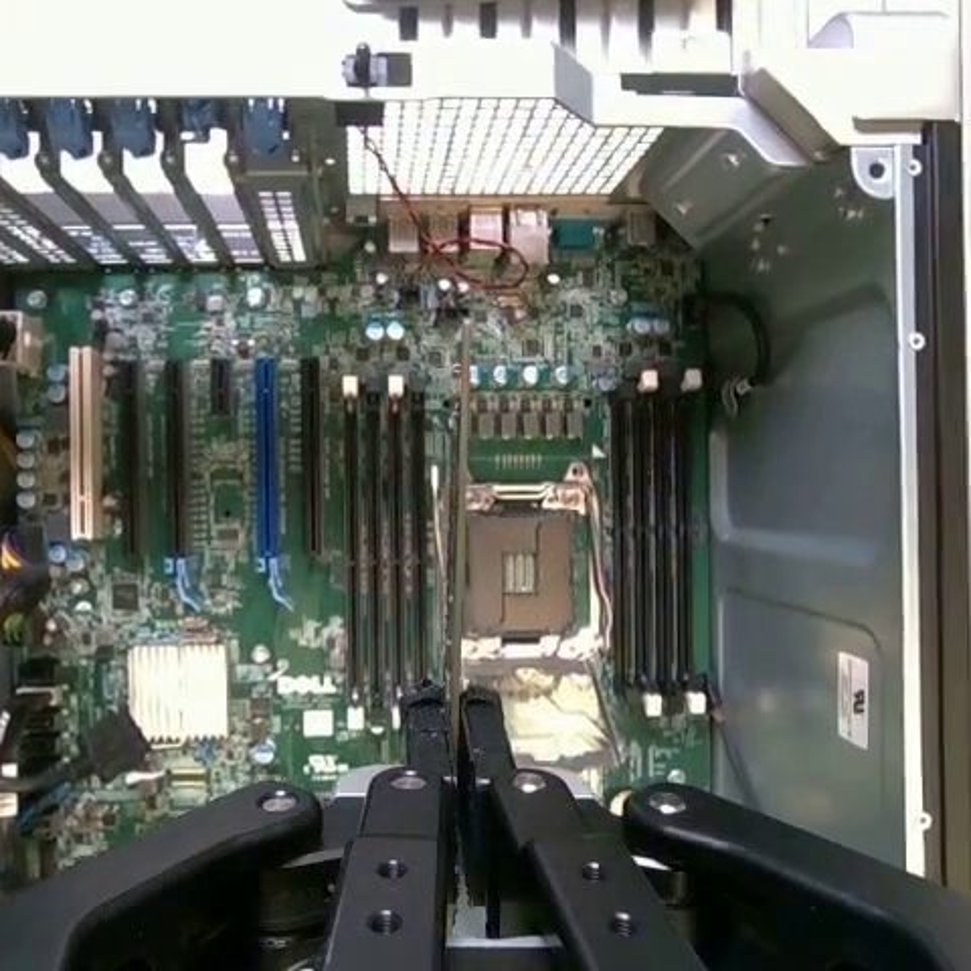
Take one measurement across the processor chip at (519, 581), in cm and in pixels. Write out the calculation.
Physical size ≈ 5.6 cm
Opposite edges: (519, 514), (519, 636)
Size in pixels = 636 - 514 = 122 px
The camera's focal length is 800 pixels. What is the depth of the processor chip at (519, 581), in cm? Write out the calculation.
Distance = focal length * physical size / size in pixels = 800 * 5.6 / 122 = 36.7 cm
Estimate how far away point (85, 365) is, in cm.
35.0
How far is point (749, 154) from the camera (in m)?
0.247
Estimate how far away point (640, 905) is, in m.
0.078
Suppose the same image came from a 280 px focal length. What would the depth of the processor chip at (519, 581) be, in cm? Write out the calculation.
Distance = focal length * physical size / size in pixels = 280 * 5.6 / 122 = 12.9 cm
